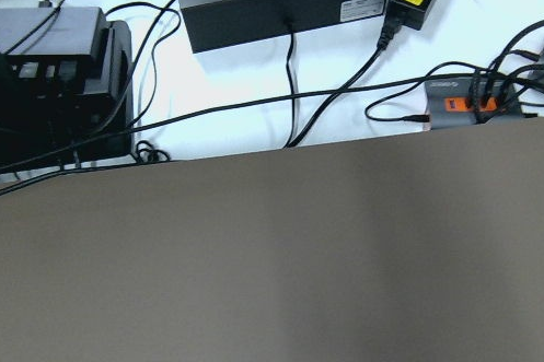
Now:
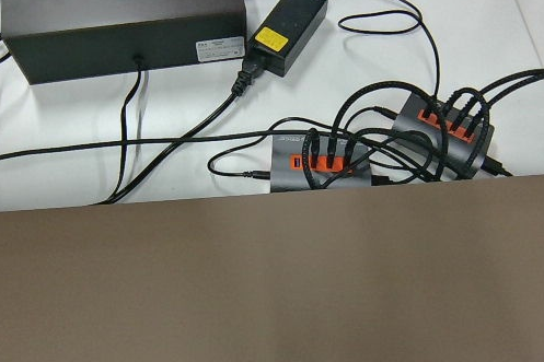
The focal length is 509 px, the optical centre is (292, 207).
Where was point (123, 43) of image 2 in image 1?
[280, 7]
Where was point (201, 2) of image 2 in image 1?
out of view
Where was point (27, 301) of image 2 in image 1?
[249, 231]
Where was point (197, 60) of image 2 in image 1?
[339, 20]
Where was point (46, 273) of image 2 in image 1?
[260, 207]
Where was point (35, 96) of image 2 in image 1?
[200, 64]
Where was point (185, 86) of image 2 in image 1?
[331, 45]
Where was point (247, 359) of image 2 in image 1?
[449, 273]
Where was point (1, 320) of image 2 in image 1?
[230, 248]
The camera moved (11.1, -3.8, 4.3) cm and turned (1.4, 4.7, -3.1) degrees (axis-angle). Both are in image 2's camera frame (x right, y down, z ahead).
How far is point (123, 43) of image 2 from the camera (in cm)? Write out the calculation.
In image 1: (280, 7)
Lens distortion: small
Without the rotation = (280, 7) rotated by (-1.4, -4.7, 3.1) degrees = (249, 19)
Disparity in x = 249 - 123 = 126 px
Pixels from centre = 249 - 292 = -43 px
Depth = (focal length × move right - pixels from centre × move ahead) / disparity = (509 × 11.1 - (-43) × 4.3) / 126 = (5649.9 - (-184.9)) / 126 = 5834.8 / 126 = 46.3 cm
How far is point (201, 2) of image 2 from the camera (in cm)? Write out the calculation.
In image 1: out of view, so can't triangulate
Depth ≈ 46.2 cm
